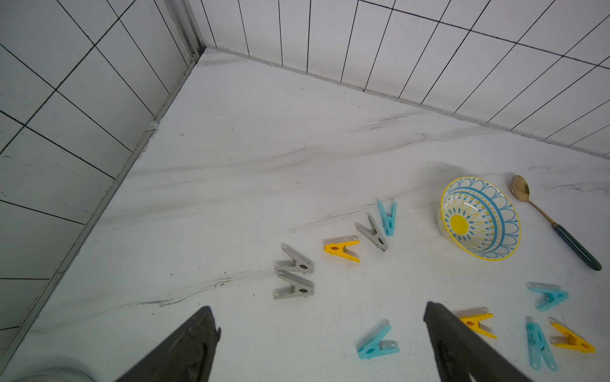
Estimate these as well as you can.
Using top-left origin pixel coordinates, which of the yellow plastic clothespin @ column 335, row 248 or the teal-blue plastic clothespin @ column 371, row 350 has the minimum vertical coordinate?
=> The yellow plastic clothespin
If a banner gradually covered the image from the bottom up, which of the yellow plastic clothespin @ column 335, row 248 or the teal-blue plastic clothespin @ column 371, row 350 would be hidden first?
=> The teal-blue plastic clothespin
